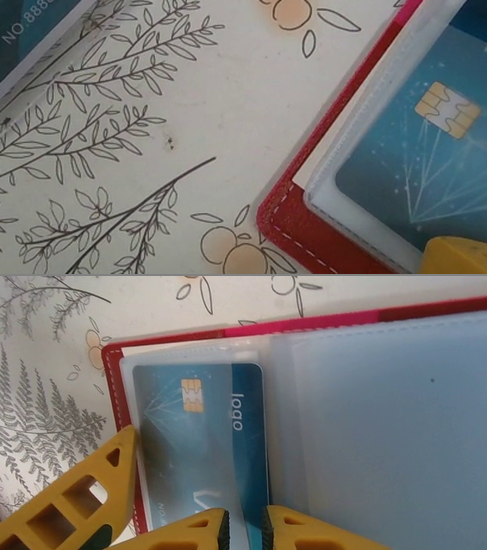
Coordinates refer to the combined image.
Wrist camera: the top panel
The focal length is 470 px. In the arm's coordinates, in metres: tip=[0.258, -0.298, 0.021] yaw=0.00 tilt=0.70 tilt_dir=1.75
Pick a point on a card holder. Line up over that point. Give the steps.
Card holder: pixel (366, 263)
Where the gripper would land: (202, 256)
Gap right in the picture ≈ 0.036 m
Gap up in the picture ≈ -0.001 m
Picture right, in the arm's axes = (cos(yaw), sin(yaw)) = (cos(0.00), sin(0.00)) = (1.000, 0.000)
Picture up, in the arm's axes = (-sin(yaw), cos(yaw)) = (0.000, 1.000)
Move = gap right × picture right + gap up × picture up = 0.036 × (1.000, 0.000) + (-0.001) × (0.000, 1.000) = (0.036, -0.001) m
Target = tip + move = (0.258, -0.298) + (0.036, -0.001) = (0.294, -0.299) m
Distance to move = √(0.036² + (-0.001)²) = 0.036 m
Lined up to begin with (within 0.02 m)? 0.036 ≥ 0.02, so no
